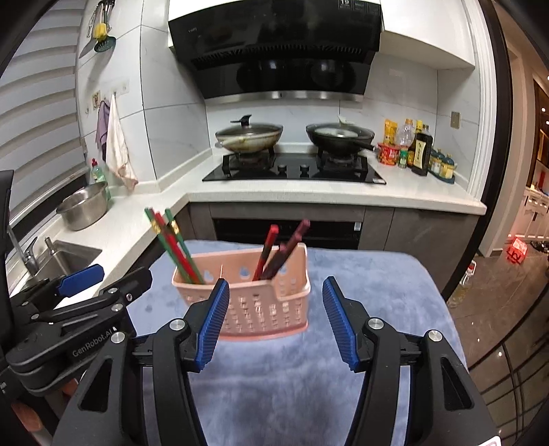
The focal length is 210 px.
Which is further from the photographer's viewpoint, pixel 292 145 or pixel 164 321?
pixel 292 145

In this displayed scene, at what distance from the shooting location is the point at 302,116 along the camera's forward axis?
1.087 meters

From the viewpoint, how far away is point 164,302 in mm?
397

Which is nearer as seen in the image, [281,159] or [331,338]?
[331,338]

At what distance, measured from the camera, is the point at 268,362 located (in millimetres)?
289

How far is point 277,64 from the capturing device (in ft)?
2.652

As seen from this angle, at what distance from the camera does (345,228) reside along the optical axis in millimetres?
794

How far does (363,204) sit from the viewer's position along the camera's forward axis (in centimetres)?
72.2

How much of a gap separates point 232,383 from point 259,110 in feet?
4.110

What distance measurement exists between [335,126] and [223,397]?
100.1 cm

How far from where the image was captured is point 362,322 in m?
0.081

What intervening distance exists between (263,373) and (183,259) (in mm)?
213

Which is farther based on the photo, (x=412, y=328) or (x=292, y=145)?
(x=292, y=145)

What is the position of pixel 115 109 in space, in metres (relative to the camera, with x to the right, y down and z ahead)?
(-0.661, -0.500, 0.580)

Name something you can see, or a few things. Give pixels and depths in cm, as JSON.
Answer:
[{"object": "blue-grey cloth", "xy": [291, 388], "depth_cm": 24.6}, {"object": "pink slotted utensil holder", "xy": [253, 302], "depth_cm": 27.3}]

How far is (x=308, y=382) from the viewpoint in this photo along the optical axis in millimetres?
252

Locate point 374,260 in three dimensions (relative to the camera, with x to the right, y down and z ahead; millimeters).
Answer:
(240, 73, 475)

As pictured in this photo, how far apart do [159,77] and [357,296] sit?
105.4 cm
